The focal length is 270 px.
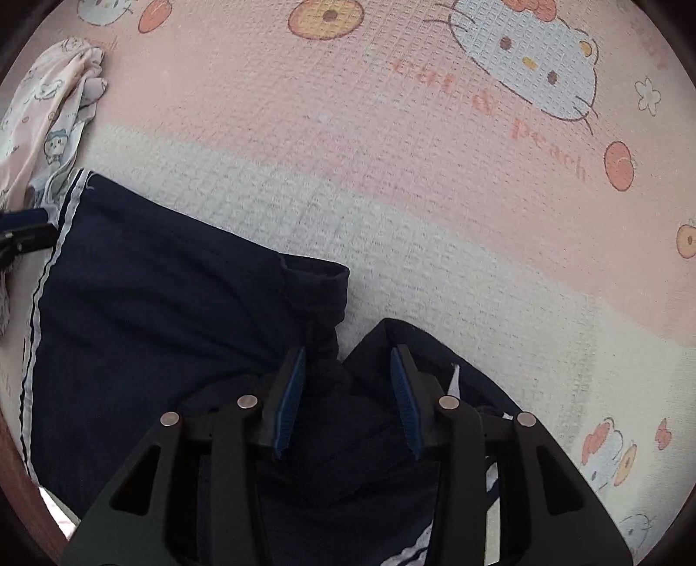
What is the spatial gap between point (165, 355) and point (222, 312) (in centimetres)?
4.2

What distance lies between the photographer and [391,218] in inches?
5.96

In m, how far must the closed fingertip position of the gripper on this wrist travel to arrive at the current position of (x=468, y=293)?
0.08

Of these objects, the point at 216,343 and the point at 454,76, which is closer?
the point at 216,343

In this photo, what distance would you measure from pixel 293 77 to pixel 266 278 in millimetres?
172

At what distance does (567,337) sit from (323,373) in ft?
0.58

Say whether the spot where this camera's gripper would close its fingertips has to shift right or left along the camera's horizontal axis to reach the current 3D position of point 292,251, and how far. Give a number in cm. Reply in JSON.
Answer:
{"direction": "left", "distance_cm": 3.0}

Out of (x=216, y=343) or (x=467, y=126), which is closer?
(x=216, y=343)

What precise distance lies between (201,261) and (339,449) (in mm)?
116

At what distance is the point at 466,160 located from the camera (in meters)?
0.16

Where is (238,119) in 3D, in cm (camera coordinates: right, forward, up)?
(-8.0, 15.8, 12.6)

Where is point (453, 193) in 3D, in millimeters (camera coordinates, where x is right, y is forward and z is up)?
(70, 157, 63)

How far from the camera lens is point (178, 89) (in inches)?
6.44

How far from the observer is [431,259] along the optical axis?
149 millimetres

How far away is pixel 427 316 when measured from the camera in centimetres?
14.3

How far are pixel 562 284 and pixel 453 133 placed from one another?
141 mm

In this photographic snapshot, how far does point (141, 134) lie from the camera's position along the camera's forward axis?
15.5 centimetres

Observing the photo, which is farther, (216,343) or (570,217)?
(570,217)

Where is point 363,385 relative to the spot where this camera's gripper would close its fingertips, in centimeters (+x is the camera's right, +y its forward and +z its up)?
(0.7, -0.7, -0.9)

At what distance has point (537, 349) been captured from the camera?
0.14 metres

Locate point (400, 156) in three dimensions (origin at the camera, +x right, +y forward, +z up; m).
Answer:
(0.036, 0.158, 0.087)

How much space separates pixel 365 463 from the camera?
0.360 feet

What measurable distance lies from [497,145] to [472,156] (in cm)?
3.4

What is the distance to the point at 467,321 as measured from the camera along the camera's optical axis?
5.67 inches

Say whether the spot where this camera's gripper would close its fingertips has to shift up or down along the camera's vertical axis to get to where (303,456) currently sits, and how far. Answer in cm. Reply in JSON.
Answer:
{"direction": "down", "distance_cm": 4.2}
